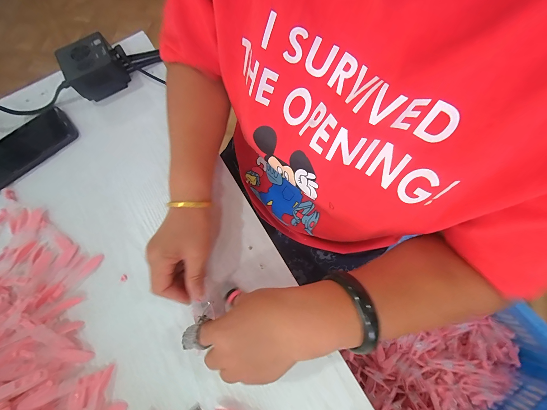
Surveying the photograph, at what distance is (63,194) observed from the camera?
35.3cm

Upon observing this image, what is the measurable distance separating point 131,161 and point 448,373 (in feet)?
2.945

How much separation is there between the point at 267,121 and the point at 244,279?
0.191 metres

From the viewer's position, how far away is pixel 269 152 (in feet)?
0.887

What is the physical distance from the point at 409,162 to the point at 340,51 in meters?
0.102

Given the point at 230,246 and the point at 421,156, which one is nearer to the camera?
the point at 421,156

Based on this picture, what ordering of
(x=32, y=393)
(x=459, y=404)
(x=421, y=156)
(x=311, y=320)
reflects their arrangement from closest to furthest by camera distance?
(x=421, y=156) → (x=311, y=320) → (x=32, y=393) → (x=459, y=404)

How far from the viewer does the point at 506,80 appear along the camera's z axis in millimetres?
130

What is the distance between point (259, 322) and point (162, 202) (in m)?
0.222

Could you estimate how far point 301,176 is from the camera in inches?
10.06

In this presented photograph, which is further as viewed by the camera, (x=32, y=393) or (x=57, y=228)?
(x=57, y=228)

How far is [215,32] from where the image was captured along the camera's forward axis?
0.230 meters

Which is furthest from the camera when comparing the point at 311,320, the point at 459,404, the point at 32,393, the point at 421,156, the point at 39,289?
the point at 459,404

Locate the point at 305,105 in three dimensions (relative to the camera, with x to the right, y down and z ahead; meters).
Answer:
(0.030, -0.092, 0.221)

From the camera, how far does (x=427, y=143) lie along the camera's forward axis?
172mm

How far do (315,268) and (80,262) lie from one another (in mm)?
364

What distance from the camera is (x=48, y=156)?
36.9cm

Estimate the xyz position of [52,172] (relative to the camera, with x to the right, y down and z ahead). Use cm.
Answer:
(-33.9, -4.9, 36.7)

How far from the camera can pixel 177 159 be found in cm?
28.1

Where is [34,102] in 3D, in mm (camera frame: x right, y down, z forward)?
(-402, -172, 403)

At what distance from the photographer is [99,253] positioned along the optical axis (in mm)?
324

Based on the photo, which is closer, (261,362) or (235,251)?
(261,362)

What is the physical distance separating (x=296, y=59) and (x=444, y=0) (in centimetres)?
10.1
